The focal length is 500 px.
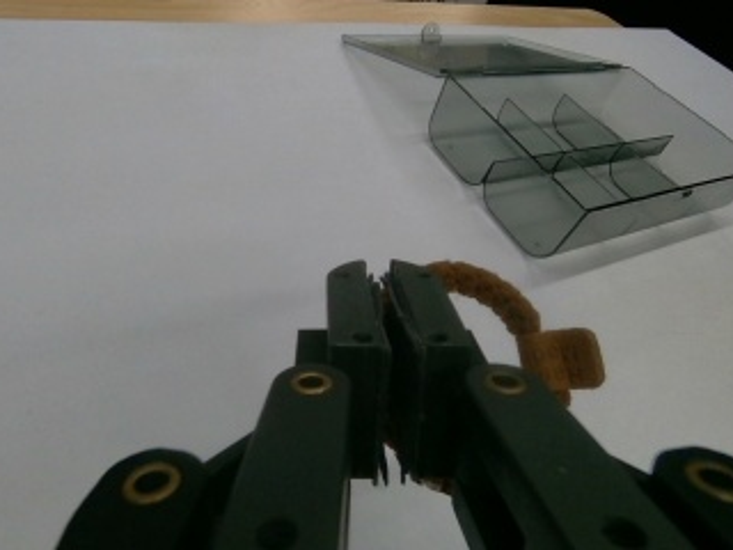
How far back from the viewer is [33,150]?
23.3 cm

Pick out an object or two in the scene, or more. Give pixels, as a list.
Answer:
- brown ring (500, 303)

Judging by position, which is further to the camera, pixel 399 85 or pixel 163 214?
pixel 399 85

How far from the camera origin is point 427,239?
268 mm

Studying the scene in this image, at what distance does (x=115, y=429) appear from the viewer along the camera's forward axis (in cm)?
16.2

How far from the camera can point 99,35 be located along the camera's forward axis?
311 millimetres

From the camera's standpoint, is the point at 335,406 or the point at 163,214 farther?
the point at 163,214

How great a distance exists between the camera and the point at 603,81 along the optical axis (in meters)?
0.38

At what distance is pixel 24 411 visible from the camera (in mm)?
157

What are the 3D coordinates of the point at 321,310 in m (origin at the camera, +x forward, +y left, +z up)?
(0.219, 0.020, -0.016)

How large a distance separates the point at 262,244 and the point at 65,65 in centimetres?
17.8

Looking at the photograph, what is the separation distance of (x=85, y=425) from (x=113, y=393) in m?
0.01

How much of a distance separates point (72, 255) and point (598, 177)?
0.32 m

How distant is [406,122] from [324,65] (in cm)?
7.9

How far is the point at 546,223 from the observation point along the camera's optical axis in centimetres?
26.5

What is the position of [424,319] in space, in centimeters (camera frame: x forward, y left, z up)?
(8.6, -1.0, -0.8)

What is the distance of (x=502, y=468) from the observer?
0.203ft

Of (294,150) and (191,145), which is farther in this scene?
(294,150)
